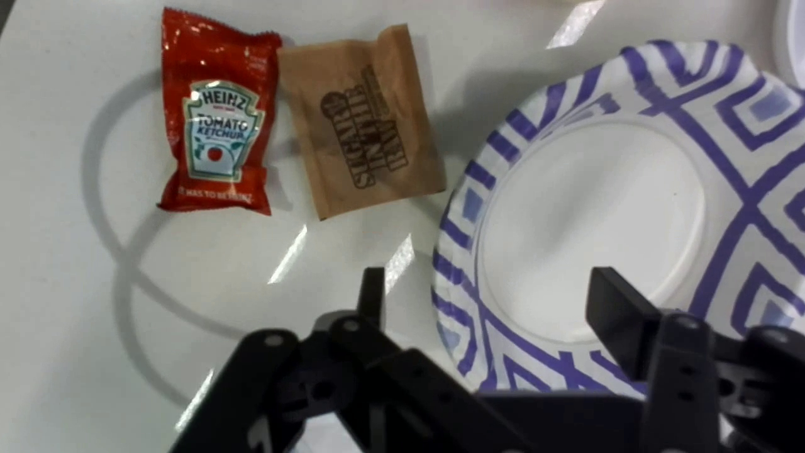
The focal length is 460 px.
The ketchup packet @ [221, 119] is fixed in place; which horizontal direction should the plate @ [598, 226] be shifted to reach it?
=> Left
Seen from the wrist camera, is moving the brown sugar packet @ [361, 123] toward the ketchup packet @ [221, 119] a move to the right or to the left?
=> Left
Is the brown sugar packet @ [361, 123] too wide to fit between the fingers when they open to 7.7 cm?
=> No
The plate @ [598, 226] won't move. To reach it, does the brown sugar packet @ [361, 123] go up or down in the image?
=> Down
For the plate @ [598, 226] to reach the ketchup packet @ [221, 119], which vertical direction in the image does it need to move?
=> Up
